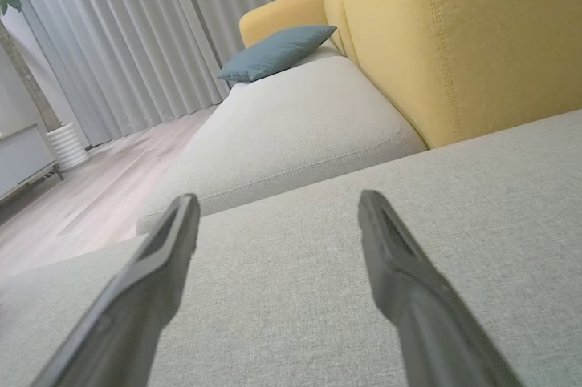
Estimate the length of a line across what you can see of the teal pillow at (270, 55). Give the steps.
Physical size ≈ 53.4 cm
Opposite edges: (225, 80), (327, 25)
Apparent size = √((327 - 225)² + (80 - 25)²) = 116 px
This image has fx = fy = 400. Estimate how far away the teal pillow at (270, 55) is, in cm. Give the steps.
Distance = focal length × physical size / apparent size = 400 × 53.4 / 116 = 184.1 cm
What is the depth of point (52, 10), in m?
3.74
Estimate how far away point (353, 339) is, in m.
0.25
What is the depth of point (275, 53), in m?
1.74
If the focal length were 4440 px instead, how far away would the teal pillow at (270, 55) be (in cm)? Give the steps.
Distance = focal length × physical size / apparent size = 4440 × 53.4 / 116 = 2043.9 cm
